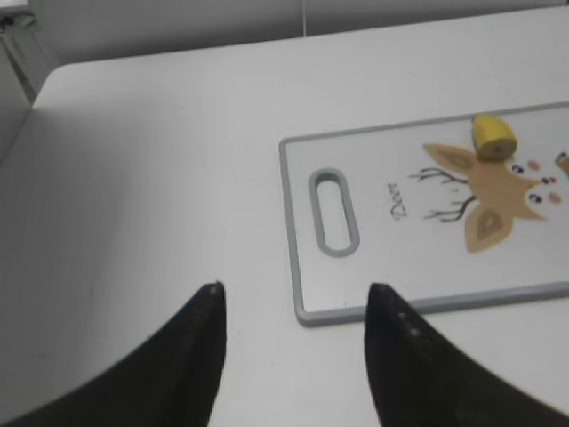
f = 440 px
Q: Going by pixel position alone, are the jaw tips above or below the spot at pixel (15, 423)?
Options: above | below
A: above
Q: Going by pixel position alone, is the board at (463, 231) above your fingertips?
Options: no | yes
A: yes
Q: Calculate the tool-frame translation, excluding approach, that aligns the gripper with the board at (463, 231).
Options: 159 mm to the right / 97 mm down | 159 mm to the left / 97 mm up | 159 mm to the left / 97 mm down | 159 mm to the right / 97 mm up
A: 159 mm to the right / 97 mm down
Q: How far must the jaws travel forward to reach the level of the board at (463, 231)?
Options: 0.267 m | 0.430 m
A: 0.267 m
